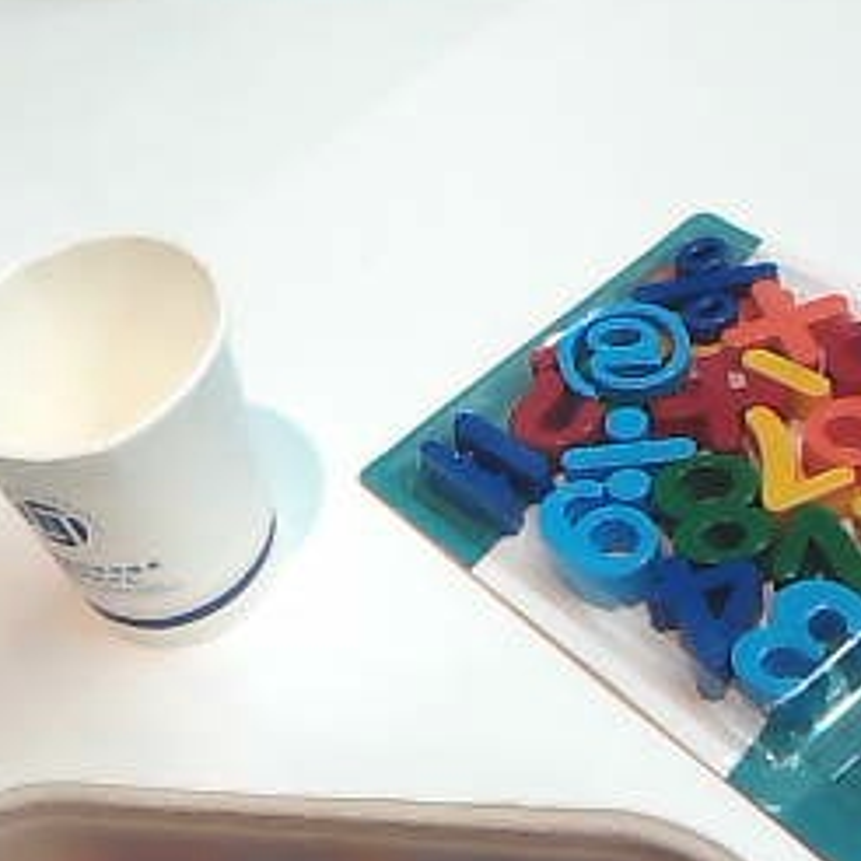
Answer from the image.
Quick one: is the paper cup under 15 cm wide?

Yes

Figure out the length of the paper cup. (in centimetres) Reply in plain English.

Best guess, 9.5 cm.

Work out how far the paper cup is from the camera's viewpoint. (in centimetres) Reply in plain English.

40.5 cm.

